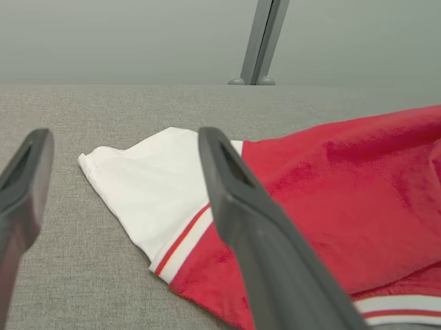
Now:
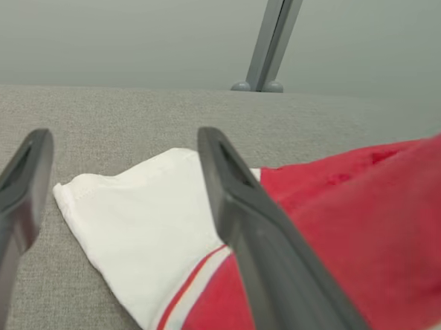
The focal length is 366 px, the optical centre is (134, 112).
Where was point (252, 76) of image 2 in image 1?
[246, 72]
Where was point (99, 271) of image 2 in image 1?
[117, 218]
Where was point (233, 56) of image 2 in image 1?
[227, 54]
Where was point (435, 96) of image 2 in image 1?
[417, 85]
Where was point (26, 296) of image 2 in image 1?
[64, 234]
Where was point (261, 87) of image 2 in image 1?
[255, 81]
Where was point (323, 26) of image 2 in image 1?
[310, 24]
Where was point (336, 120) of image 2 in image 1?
[312, 105]
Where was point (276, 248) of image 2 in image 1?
on the gripper
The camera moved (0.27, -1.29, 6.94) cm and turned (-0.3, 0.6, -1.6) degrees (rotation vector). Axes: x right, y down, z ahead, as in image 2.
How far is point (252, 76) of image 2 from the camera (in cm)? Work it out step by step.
Same point in image 1: (246, 72)
Lens distortion: small
Corrected for the turn = (246, 72) rotated by (0.3, -0.6, 1.6) degrees = (243, 73)
Parallax in x = 243 − 252 = -9 px, too small to triangulate
Depth ≈ 74.4 cm
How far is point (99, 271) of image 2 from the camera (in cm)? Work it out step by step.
Same point in image 1: (117, 218)
Lens distortion: small
Corrected for the turn = (117, 218) rotated by (0.3, -0.6, 1.6) degrees = (110, 215)
Parallax in y = 215 − 271 = -56 px
Pixels from centre = 215 − 112 = 103 px
Depth = (focal length × move down − pixels from centre × move ahead) ÷ parallax = (366 × (-1.29) − 103 × 6.94) ÷ (-56) = (-472.14 − 714.82) ÷ (-56) = -1186.96 ÷ (-56) = 21.2 cm
